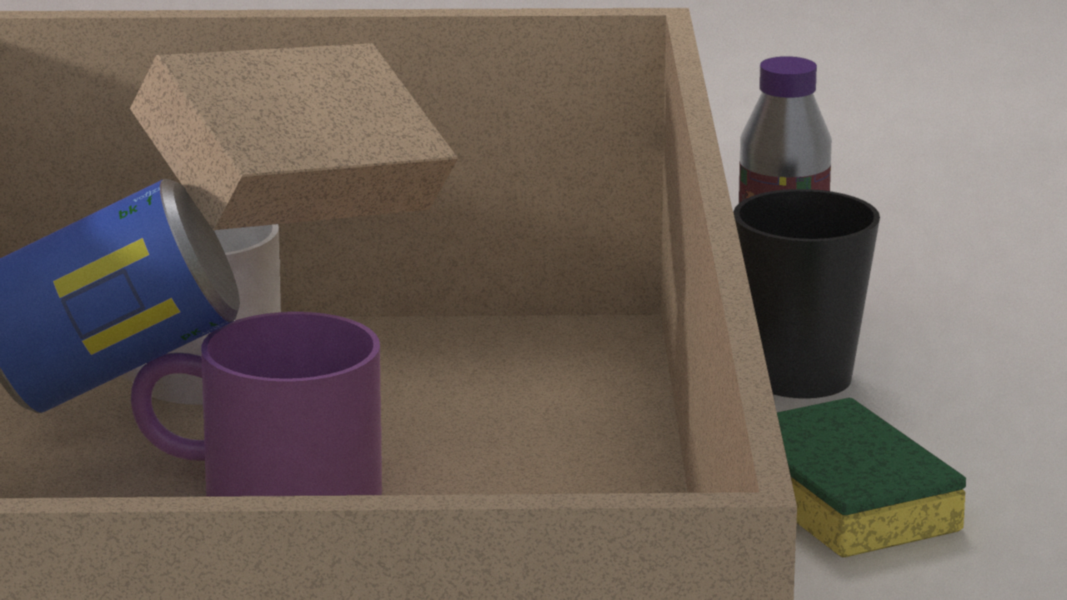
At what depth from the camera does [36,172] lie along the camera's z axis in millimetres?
1880

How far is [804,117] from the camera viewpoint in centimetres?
189.2

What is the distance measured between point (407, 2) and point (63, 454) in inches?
29.69

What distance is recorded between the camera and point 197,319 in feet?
5.466

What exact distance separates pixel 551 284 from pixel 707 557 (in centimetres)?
60.3

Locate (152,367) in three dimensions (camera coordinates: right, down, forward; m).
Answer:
(-0.180, 0.032, 1.696)

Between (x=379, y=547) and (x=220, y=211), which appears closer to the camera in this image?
(x=379, y=547)

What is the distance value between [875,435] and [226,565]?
48.6cm

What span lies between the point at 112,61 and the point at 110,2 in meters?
0.586

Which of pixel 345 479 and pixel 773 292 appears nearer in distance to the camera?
pixel 345 479

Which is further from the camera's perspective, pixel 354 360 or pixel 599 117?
pixel 599 117

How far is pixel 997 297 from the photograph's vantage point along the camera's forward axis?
76.81 inches

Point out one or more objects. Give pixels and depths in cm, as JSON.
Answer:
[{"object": "cup", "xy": [808, 283], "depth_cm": 179.2}, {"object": "sponge", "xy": [866, 480], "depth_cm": 166.9}]

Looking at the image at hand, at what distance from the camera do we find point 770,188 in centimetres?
189.9

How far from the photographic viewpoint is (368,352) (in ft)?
5.583

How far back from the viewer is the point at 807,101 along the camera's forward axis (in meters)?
1.894

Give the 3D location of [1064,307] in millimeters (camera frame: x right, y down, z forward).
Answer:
(286, 4, 1939)

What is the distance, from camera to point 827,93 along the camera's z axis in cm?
226.5
